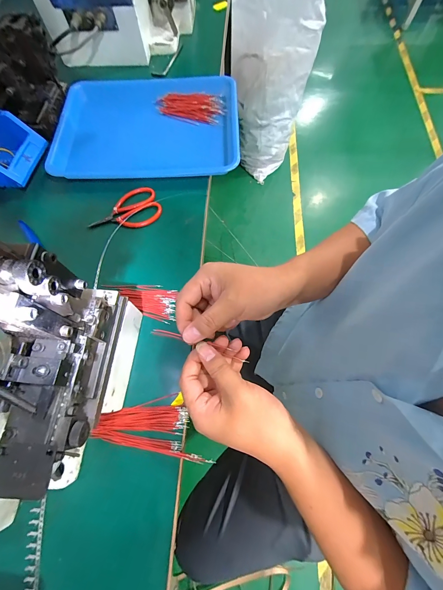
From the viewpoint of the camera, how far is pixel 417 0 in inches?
63.19

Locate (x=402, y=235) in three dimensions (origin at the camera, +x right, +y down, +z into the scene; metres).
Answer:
(0.171, -0.057, 0.250)

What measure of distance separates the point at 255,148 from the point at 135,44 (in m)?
0.846

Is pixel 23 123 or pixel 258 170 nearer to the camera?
pixel 23 123

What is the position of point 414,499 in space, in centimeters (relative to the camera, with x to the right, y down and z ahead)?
(15.1, 16.0, 20.6)

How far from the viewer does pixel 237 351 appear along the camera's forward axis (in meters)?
0.290

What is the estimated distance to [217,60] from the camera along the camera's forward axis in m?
0.771

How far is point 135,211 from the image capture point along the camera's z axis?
0.431 m

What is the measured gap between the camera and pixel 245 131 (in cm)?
122.7

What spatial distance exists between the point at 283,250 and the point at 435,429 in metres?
1.170

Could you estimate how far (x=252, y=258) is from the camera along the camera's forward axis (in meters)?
1.265

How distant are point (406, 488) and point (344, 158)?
5.114ft

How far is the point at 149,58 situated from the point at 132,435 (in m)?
0.736

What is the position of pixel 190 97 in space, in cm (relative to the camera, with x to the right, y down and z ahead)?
(-6.0, -38.5, 51.4)

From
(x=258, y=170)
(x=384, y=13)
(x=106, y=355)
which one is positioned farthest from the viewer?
(x=384, y=13)

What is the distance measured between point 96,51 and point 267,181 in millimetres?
979

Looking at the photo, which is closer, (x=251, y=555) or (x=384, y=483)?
(x=384, y=483)

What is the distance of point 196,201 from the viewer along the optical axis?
438 mm

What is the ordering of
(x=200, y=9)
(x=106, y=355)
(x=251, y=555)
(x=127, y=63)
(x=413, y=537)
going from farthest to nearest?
(x=200, y=9) → (x=127, y=63) → (x=251, y=555) → (x=106, y=355) → (x=413, y=537)

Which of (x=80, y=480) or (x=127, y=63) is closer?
(x=80, y=480)

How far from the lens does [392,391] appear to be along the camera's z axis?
0.233 metres

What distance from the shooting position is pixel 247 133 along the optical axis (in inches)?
48.68

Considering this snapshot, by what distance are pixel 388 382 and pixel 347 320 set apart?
0.248ft
